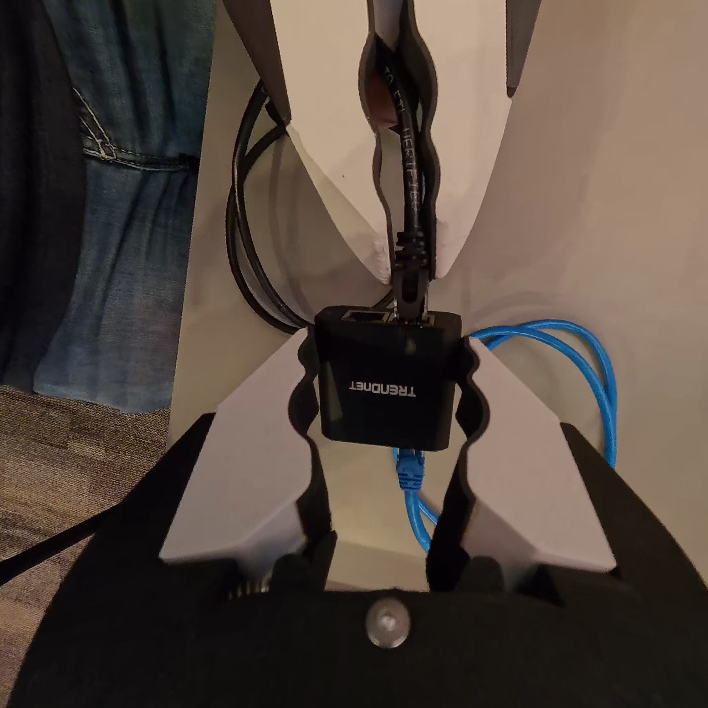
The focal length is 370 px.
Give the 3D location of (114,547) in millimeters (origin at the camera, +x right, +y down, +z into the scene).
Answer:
(-40, 33, 65)

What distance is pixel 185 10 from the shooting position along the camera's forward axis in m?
0.296

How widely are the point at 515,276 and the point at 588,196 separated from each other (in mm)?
66

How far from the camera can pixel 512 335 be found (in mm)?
238

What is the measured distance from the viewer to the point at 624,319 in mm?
230

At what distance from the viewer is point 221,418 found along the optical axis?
0.093 metres

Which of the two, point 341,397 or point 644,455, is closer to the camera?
point 341,397

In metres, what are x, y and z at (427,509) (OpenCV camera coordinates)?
(0.056, 0.117, 0.265)

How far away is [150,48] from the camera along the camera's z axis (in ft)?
0.982

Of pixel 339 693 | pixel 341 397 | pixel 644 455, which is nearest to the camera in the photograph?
pixel 339 693

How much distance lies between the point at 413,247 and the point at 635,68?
8.95 inches

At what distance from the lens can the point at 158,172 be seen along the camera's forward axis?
1.104ft

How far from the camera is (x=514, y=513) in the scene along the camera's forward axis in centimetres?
6.5

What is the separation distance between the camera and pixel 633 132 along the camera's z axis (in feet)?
0.722

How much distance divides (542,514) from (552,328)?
0.663 feet

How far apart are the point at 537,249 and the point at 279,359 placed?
0.664ft

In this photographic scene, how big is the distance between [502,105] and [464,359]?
77 mm

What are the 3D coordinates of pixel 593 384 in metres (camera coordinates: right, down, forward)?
(0.159, 0.020, 0.228)

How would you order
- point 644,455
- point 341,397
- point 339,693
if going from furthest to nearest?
point 644,455 → point 341,397 → point 339,693

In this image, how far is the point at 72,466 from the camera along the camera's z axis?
1.192 metres

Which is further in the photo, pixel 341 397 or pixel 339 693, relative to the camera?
pixel 341 397

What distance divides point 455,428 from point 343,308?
157 millimetres
